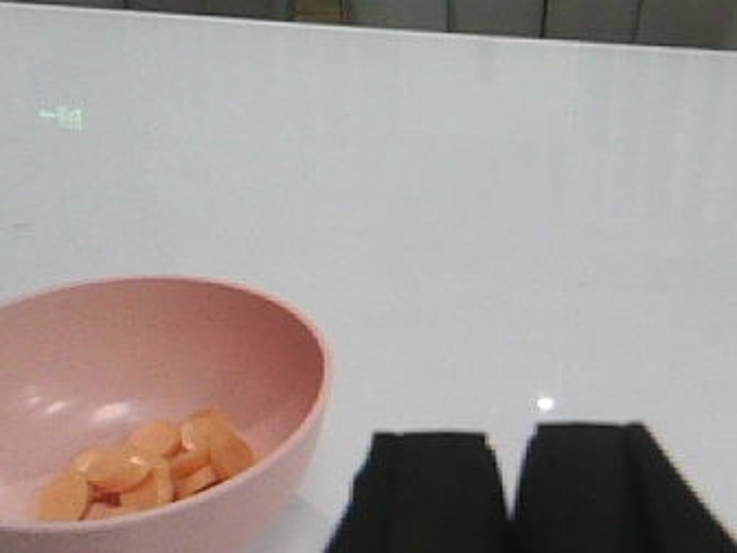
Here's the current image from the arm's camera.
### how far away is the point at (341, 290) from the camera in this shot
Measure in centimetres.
Somewhere near 51.9 cm.

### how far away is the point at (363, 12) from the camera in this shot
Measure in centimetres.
Roughly 122.6 cm from the viewpoint.

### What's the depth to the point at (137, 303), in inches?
It's 15.7 in away.

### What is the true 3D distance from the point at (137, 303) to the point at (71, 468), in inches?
Somewhere around 2.3 in.

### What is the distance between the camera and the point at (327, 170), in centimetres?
Depth: 64.4 cm.

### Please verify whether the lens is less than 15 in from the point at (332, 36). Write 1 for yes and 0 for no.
0

